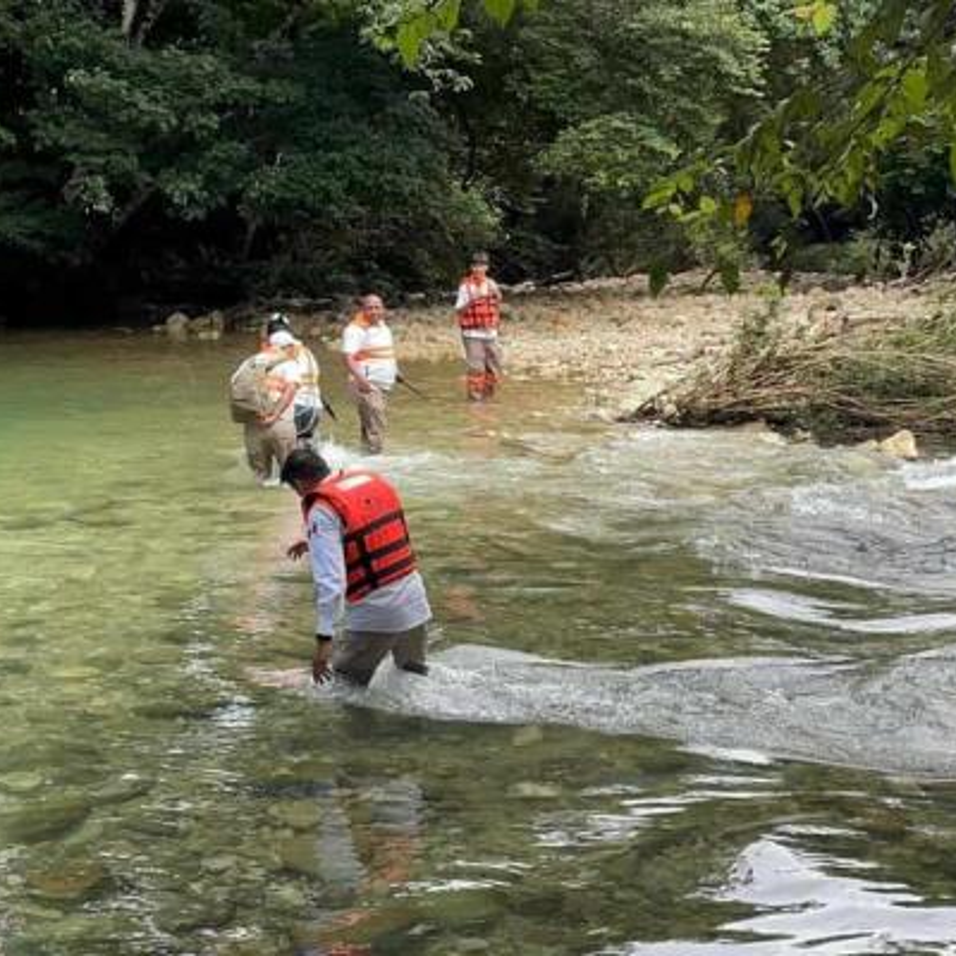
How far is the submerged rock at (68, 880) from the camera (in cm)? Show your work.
Edge pixels: (26, 889), (109, 872)
Physical size ≈ 29.6 cm
Size in pixels = √((109 − 26)² + (889 − 872)²) = 85 px
Focal length ≈ 1730 px
Depth = focal length × physical size ÷ size in pixels = 1730 × 29.6 ÷ 85 = 602.4 cm
